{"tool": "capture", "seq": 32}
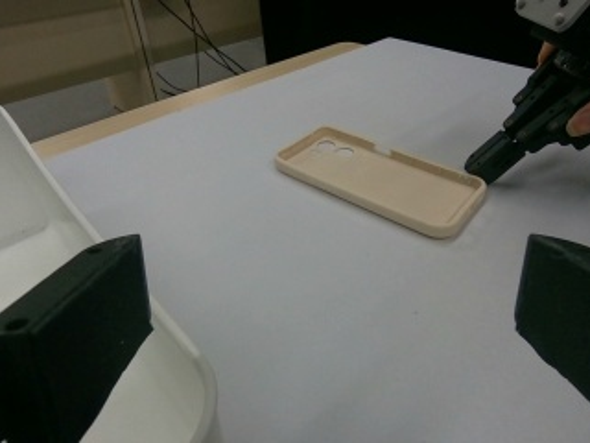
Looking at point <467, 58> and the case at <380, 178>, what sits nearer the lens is the case at <380, 178>.
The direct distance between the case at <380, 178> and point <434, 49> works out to 384 millimetres.
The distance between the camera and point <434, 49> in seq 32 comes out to 616 millimetres.
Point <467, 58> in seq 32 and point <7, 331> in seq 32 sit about 650 millimetres from each other.
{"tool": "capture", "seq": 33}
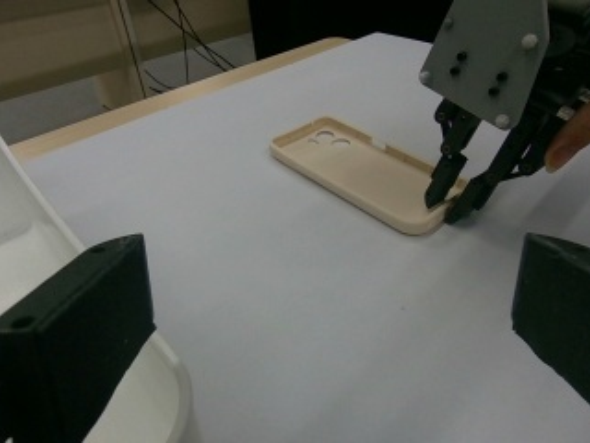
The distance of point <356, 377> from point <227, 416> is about 65 millimetres.
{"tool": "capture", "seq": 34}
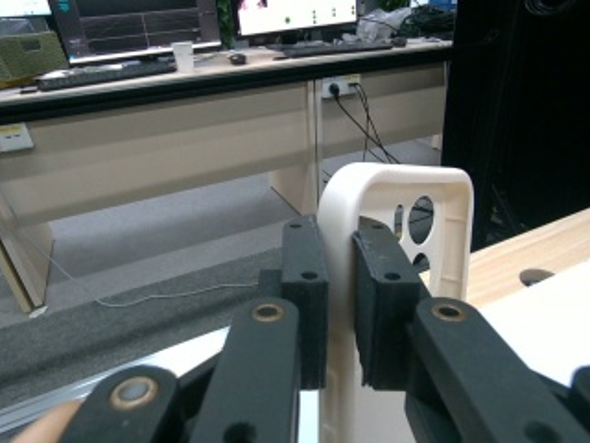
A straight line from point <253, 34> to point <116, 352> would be 1351 millimetres long.
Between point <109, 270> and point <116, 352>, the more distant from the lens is point <109, 270>.
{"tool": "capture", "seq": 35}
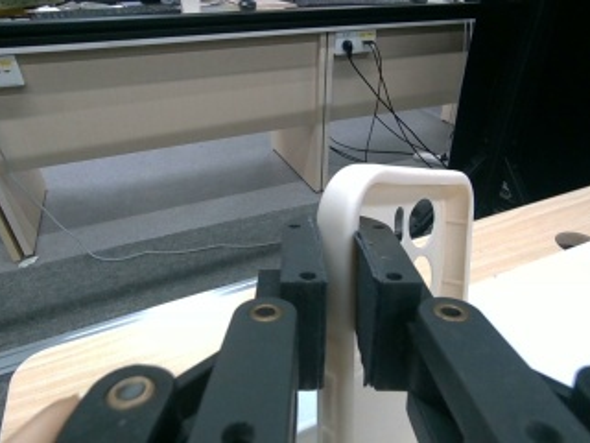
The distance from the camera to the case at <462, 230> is 167 millimetres.
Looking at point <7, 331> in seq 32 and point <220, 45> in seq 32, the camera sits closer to point <7, 331> in seq 32.
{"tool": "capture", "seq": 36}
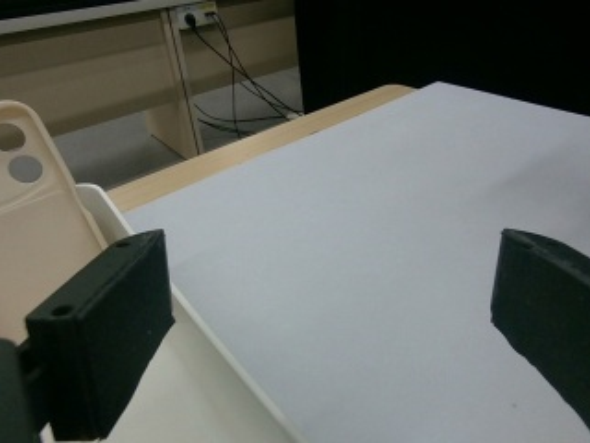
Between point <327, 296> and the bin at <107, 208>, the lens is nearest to the bin at <107, 208>.
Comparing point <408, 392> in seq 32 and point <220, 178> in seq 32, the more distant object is point <220, 178> in seq 32.
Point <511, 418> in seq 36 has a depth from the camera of 217 millimetres.
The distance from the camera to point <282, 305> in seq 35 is 73 millimetres.
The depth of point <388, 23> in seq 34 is 1813 millimetres.
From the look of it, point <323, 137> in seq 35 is 1665 millimetres from the camera.
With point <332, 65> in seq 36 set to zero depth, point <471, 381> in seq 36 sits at -1259 millimetres.
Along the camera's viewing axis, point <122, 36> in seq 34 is 1537 millimetres out.
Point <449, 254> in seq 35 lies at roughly 169 millimetres from the camera.
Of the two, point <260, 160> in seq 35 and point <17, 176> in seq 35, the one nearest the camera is point <17, 176> in seq 35.
